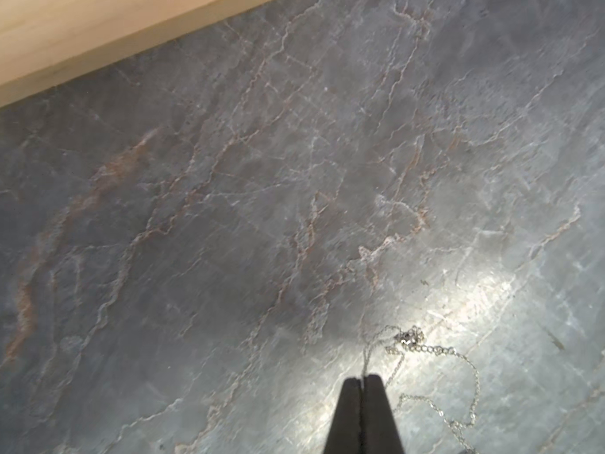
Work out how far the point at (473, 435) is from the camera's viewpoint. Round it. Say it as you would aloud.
Fourteen centimetres

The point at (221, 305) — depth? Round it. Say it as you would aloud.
Fifteen centimetres

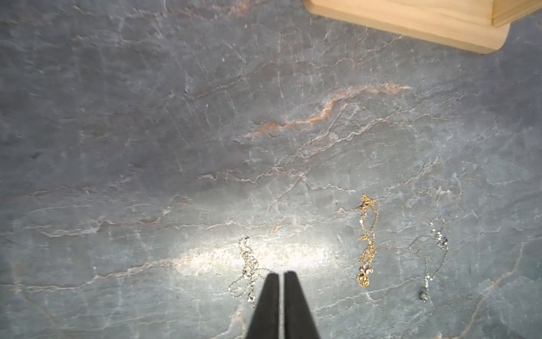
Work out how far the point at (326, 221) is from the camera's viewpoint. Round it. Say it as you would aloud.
Twenty-one centimetres

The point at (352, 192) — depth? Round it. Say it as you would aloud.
Twenty-two centimetres

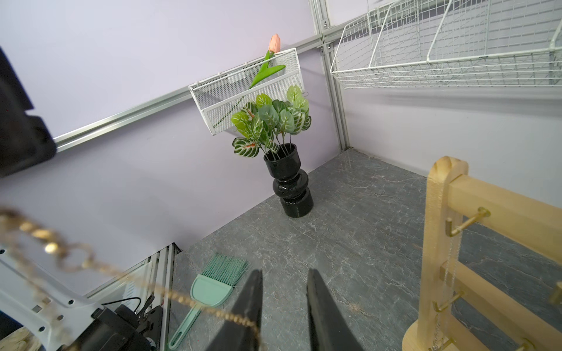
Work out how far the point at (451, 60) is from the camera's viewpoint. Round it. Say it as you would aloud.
Twenty-six centimetres

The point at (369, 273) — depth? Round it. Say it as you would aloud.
Thirty-eight centimetres

